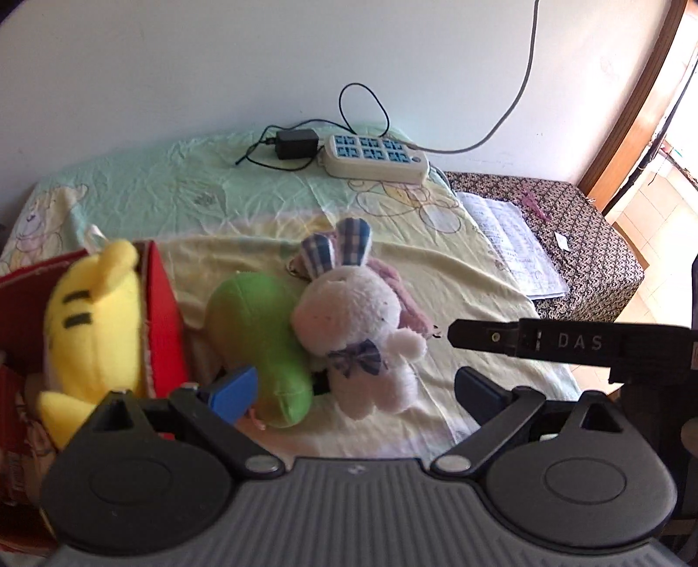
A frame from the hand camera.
Taking the surface at (549,427) as the reference, the surface at (369,78) is farther away by 446 mm.
In this image, the depth of the surface at (146,331) is roughly 145 mm.
From the camera, the surface at (319,203) is more distant than the surface at (295,418) by 211 mm.
The camera is separated from the surface at (307,234) by 390 mm.
The segment joining the surface at (268,289) and the surface at (549,427) has a length of 221 mm.
The camera is separated from the surface at (268,289) by 254 mm.
